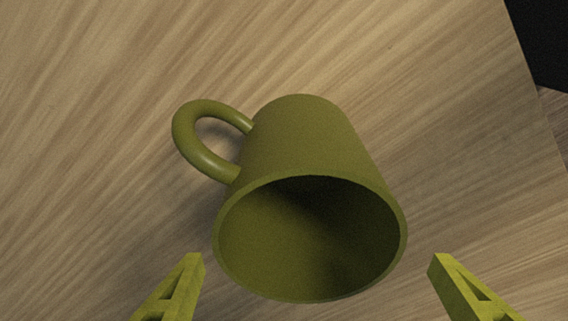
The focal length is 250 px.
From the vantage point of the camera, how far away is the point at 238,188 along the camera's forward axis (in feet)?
0.304

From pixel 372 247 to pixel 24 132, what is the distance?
253 millimetres

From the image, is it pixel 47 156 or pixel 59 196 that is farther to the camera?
pixel 59 196

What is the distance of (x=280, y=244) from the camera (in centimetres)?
15.4

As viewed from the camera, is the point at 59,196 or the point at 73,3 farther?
the point at 59,196

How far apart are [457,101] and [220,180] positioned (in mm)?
166

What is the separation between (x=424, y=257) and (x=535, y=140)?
137 mm

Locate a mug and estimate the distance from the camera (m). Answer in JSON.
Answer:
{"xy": [297, 215], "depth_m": 0.180}

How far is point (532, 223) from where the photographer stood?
0.736 feet

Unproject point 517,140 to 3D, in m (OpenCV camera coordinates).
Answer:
(0.172, -0.015, 0.183)

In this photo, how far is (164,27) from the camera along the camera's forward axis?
0.148 metres

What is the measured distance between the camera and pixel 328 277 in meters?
0.135

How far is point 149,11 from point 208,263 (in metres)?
0.223

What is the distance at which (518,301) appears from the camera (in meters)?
0.286

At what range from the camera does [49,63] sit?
0.522ft

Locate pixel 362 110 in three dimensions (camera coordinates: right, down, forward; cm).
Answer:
(5.4, -3.5, 17.2)

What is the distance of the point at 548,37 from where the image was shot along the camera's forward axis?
61.8cm

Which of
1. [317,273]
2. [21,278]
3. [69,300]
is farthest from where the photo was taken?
[69,300]
